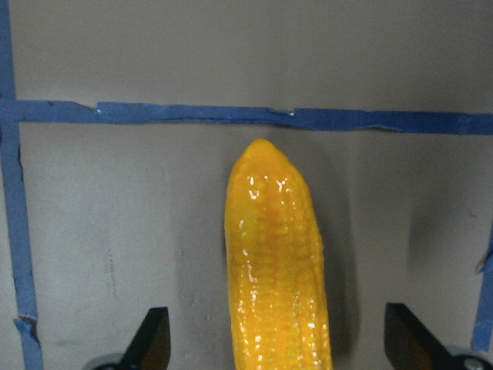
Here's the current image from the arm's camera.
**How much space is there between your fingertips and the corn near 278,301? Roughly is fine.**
1 inch.

